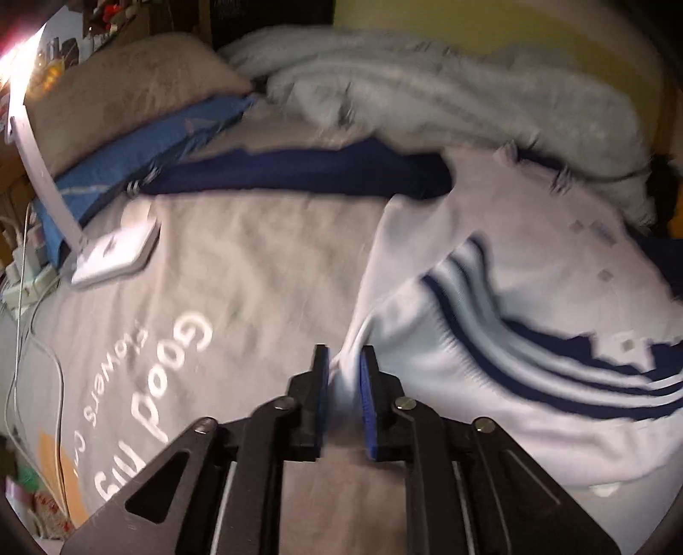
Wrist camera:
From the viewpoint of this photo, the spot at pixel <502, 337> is 152 millimetres away.
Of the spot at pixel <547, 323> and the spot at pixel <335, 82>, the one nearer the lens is the spot at pixel <547, 323>.
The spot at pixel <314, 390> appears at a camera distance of 89 millimetres.
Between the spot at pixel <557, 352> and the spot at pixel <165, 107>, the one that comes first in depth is the spot at pixel <557, 352>.
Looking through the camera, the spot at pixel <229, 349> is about 165 millimetres away.
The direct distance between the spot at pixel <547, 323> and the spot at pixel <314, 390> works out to 200 millimetres.
